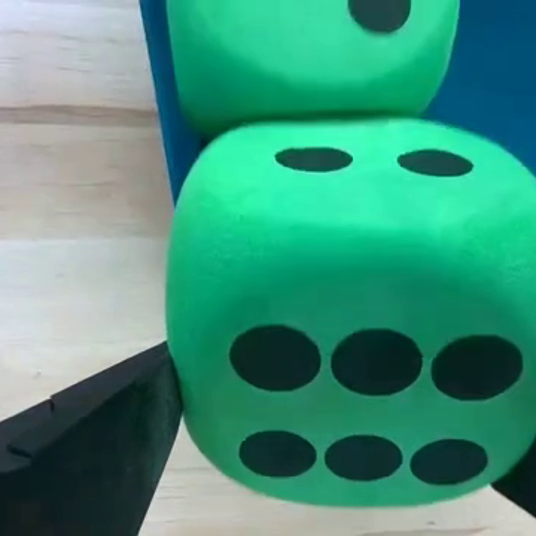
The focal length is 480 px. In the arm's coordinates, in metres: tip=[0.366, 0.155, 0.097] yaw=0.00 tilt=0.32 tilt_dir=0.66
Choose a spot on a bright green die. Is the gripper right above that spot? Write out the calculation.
Bright green die: pixel (369, 311)
Spot straight below the gripper: (365, 356)
Gap right in the image ≈ -0.006 m
Gap up in the image ≈ 0.016 m
Image right, in the arm's axes = (cos(yaw), sin(yaw)) = (cos(0.00), sin(0.00)) = (1.000, 0.000)
Image up, in the arm's axes = (-sin(yaw), cos(yaw)) = (0.000, 1.000)
Move = gap right · image right + gap up · image up = -0.006 · (1.000, 0.000) + 0.016 · (0.000, 1.000) = (-0.006, 0.016) m
Goal = tip + move = (0.366, 0.155) + (-0.006, 0.016) = (0.360, 0.171) m
Length of the move = √((-0.006)² + 0.016²) = 0.017 m
Lined up (within 0.02 m)? 0.017 < 0.02, so yes
